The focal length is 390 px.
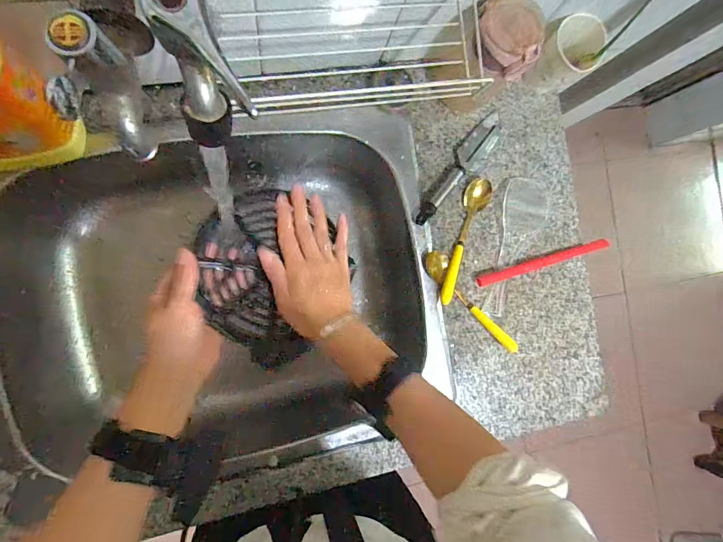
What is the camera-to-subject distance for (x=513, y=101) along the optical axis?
1.786 ft

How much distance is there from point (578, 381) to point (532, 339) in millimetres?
93

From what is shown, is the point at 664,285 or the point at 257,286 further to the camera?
the point at 664,285

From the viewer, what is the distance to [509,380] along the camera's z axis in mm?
543

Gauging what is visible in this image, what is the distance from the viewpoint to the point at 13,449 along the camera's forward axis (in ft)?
1.465

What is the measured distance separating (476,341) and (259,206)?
13.15 inches

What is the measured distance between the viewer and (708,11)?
0.405 meters

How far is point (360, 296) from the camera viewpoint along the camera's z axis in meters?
0.664

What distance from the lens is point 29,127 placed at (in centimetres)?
38.3

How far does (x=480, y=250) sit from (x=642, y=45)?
1.005 ft

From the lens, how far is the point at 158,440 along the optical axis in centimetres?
31.8

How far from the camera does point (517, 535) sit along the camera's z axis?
0.259 metres

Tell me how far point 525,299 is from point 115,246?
0.621 metres

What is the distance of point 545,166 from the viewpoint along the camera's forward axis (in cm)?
55.7

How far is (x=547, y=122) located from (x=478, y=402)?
15.81 inches

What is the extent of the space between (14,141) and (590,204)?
5.144 feet

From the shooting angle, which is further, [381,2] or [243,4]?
[381,2]

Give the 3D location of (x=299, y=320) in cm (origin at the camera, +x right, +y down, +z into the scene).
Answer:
(-6.4, 5.2, 40.8)

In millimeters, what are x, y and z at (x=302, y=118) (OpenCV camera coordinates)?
(-75, -194, 500)

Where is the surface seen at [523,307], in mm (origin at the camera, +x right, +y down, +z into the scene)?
(226, 51, 547)

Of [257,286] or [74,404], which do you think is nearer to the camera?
[257,286]

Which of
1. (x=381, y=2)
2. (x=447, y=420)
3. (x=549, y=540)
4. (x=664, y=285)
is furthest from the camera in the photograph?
(x=664, y=285)

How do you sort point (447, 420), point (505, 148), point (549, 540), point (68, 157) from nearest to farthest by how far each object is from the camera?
point (549, 540) → point (447, 420) → point (68, 157) → point (505, 148)
